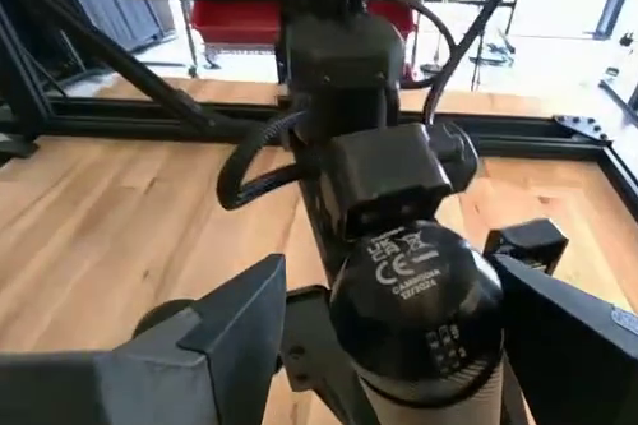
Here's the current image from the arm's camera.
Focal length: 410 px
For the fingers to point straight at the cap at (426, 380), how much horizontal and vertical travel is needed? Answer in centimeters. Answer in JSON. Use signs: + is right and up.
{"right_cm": 0.3, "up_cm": -0.3}
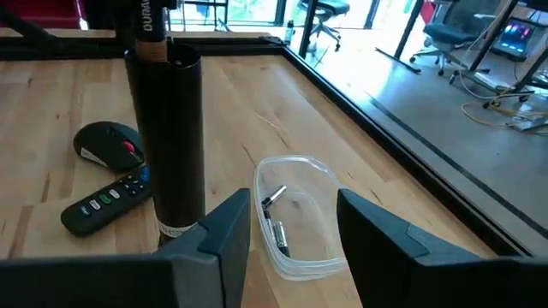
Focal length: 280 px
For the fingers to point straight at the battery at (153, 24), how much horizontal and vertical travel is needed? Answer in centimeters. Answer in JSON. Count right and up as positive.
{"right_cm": -6.2, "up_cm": 6.6}
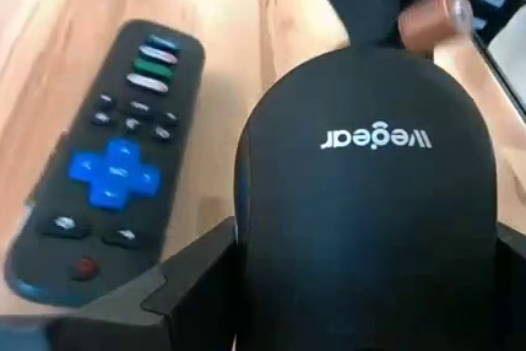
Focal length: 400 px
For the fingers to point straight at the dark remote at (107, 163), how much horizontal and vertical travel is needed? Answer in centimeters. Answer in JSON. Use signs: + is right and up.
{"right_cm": -8.5, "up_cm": 0.8}
